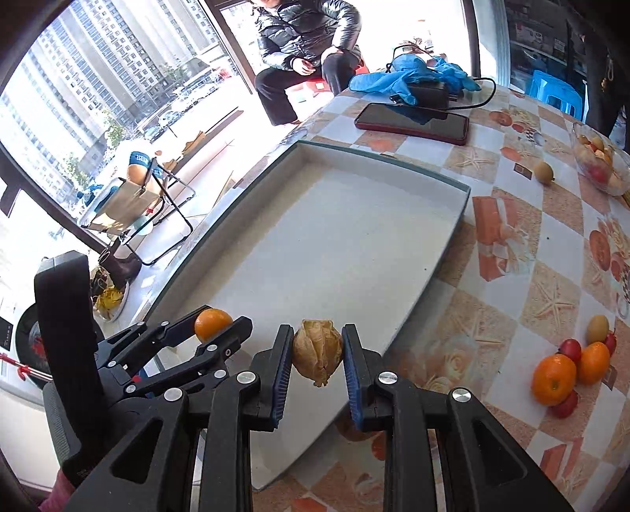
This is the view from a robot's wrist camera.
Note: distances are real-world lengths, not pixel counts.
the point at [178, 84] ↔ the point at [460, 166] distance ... 2535 mm
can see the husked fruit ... yes
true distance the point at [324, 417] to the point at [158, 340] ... 138 mm
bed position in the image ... bed not found
